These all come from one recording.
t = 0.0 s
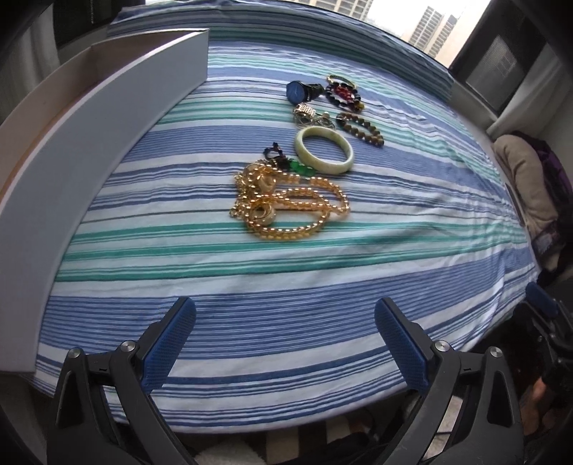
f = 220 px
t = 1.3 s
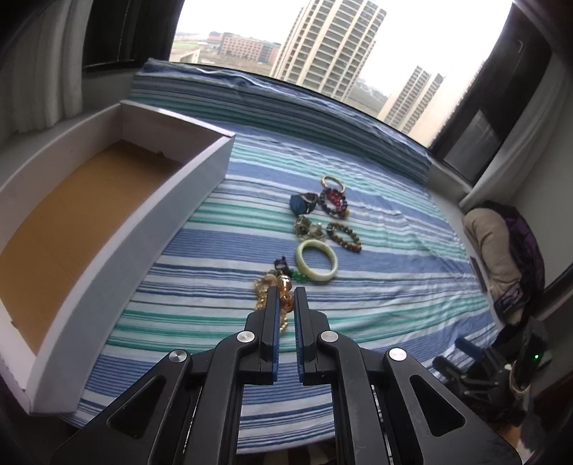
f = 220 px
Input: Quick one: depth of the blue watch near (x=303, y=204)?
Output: Around 16.1 inches.
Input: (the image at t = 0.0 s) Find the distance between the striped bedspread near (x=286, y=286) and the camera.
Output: About 7.2 inches.
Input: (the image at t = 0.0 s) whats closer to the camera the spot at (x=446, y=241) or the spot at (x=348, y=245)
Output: Looks like the spot at (x=348, y=245).
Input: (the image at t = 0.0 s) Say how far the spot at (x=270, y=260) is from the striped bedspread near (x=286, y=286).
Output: approx 1.0 inches
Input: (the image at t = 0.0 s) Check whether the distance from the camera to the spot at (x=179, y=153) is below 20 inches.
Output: Yes.
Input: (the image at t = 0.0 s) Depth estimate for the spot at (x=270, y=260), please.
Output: Looks like 7.4 inches.
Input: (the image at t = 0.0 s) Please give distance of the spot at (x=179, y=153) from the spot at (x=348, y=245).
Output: Somewhere around 8.1 inches.
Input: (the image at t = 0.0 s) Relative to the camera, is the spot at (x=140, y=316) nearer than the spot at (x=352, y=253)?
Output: Yes.
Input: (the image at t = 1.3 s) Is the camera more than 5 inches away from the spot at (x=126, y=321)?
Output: Yes.
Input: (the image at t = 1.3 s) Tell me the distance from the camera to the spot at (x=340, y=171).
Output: Somewhere near 24.1 inches.
